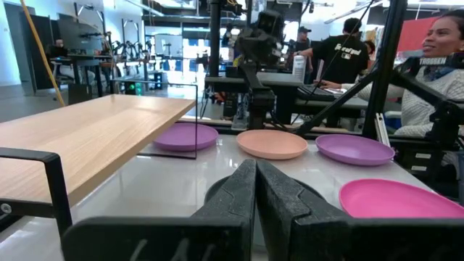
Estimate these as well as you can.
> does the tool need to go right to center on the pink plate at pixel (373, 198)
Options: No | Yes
Yes
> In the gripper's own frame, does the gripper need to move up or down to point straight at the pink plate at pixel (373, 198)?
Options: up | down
down
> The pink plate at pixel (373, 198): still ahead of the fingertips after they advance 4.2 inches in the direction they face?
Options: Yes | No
Yes
